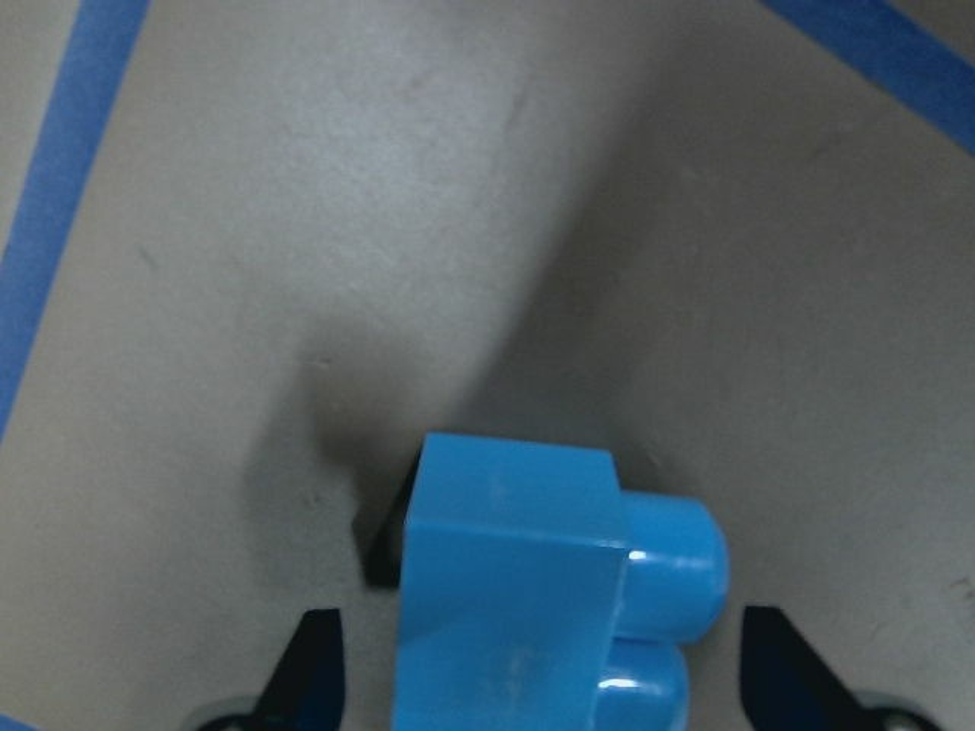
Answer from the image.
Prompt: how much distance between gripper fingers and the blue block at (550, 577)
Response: I estimate 4.7 centimetres.

